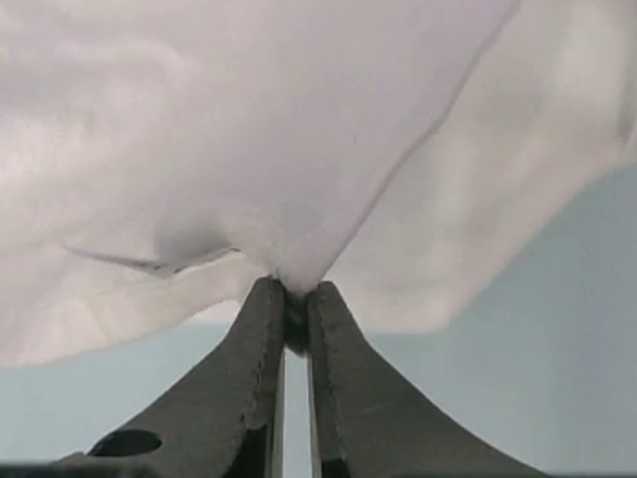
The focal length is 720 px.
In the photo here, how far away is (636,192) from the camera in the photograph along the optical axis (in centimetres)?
32.2

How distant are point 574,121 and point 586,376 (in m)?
0.114

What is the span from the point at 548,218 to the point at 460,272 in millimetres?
47

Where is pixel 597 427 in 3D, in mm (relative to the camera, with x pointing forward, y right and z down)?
(310, 123, 83)

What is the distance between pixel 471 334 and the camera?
33.2 centimetres

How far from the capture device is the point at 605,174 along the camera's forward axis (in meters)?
0.327

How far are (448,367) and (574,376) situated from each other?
0.183 feet

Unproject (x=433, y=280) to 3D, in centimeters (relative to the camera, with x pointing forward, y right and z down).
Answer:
(33.7, 5.4, 1.9)

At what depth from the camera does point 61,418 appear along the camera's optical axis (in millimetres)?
388

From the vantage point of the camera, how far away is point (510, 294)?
330 mm

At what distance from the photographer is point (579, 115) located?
323mm

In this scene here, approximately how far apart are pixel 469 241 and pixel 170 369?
16.8 cm

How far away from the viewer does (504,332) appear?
1.075 feet

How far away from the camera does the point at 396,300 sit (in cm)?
33.9

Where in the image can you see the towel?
(106, 59)
